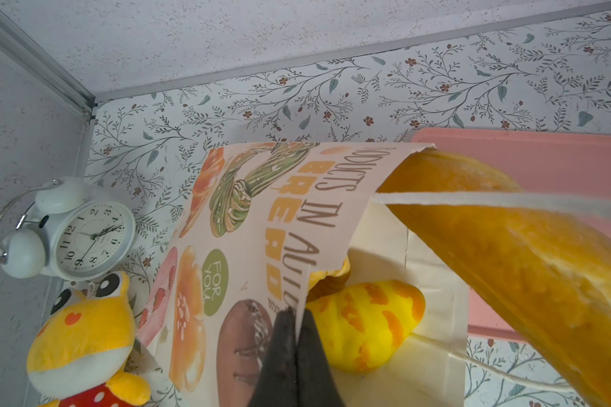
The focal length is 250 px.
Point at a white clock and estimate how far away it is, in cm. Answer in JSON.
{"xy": [72, 239], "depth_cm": 30.6}
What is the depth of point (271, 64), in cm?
50.6
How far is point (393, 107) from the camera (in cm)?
43.5
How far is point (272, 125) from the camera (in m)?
0.445
